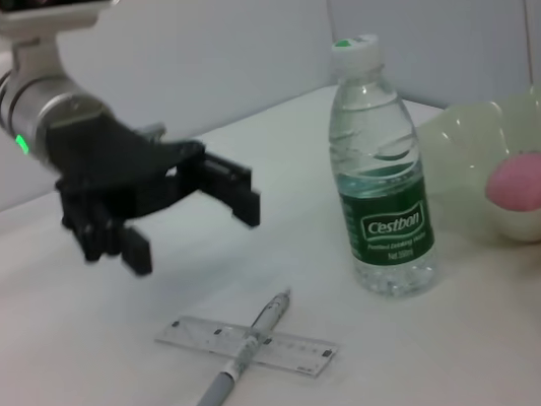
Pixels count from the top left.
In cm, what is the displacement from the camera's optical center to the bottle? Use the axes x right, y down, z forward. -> (6.4, -1.0, 38.5)
